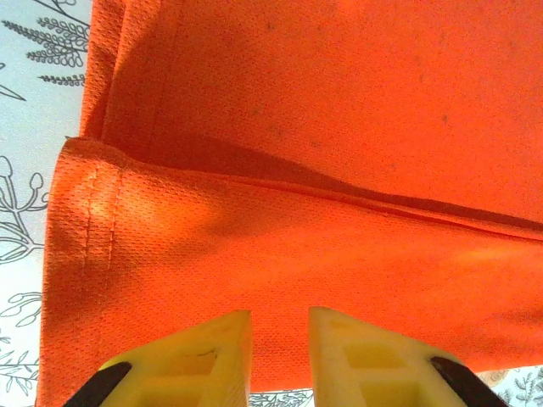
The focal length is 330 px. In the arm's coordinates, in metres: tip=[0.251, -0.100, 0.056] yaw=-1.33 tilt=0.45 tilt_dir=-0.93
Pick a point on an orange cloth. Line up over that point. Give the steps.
Orange cloth: pixel (282, 157)
Where the gripper would land: (241, 271)
Gap right in the picture ~ 0.019 m
Gap up in the picture ~ 0.042 m
Picture right, in the arm's axes = (cos(yaw), sin(yaw)) = (cos(-1.33), sin(-1.33)) = (0.238, -0.971)
Picture up, in the arm's axes = (-sin(yaw), cos(yaw)) = (0.971, 0.238)
Move = gap right * picture right + gap up * picture up = 0.019 * (0.238, -0.971) + 0.042 * (0.971, 0.238) = (0.045, -0.008) m
New position = tip + move = (0.251, -0.100) + (0.045, -0.008) = (0.296, -0.108) m
Length of the move = sqrt(0.045**2 + (-0.008)**2) = 0.046 m
Lined up before moving (within 0.02 m)? 0.046 >= 0.02, so no
